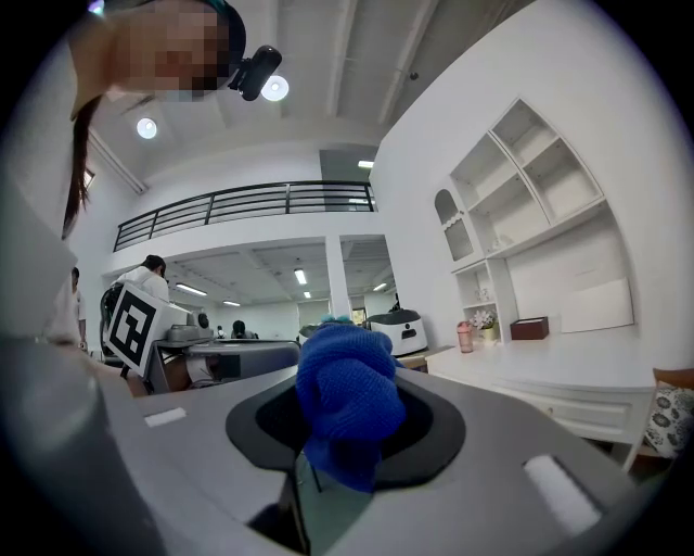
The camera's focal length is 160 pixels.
Prompt: closest to cam between the spot at pixel x=376, y=188 and the spot at pixel x=295, y=265? Use a full sentence.
Response: In the depth comparison of the spot at pixel x=376, y=188 and the spot at pixel x=295, y=265, the closer one is the spot at pixel x=376, y=188.

Prompt: What's the depth to the spot at pixel x=221, y=256? Use a full sentence.
Response: The distance between the lens and the spot at pixel x=221, y=256 is 2.6 m.

Prompt: farther from camera: the spot at pixel x=256, y=169 or the spot at pixel x=273, y=242? Use a full sentence.
Response: Of the pair the spot at pixel x=256, y=169 and the spot at pixel x=273, y=242, the one farther out is the spot at pixel x=256, y=169.

Prompt: Can you see whether the spot at pixel x=245, y=181 or the spot at pixel x=409, y=299 is farther from the camera? Use a full sentence.
Response: Between the spot at pixel x=245, y=181 and the spot at pixel x=409, y=299, the greater distance from the camera belongs to the spot at pixel x=245, y=181.

Prompt: What distance is there between the spot at pixel x=221, y=256 and the spot at pixel x=256, y=169? Use a full sentence.
Response: A straight line from the spot at pixel x=221, y=256 to the spot at pixel x=256, y=169 would be 2.0 m long.

